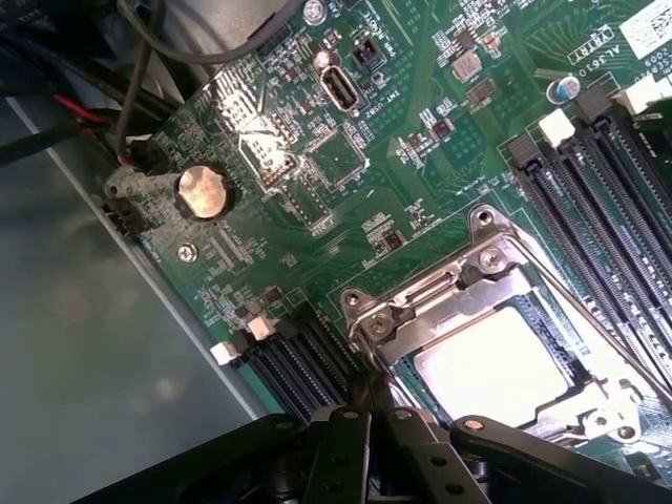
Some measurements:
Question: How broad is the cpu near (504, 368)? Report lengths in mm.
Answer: 43 millimetres.

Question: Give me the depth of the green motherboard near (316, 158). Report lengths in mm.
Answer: 149 millimetres.

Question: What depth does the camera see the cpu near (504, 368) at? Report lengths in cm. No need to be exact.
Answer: 15 centimetres.

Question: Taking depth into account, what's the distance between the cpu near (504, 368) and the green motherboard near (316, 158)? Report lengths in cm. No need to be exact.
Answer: 10 centimetres.

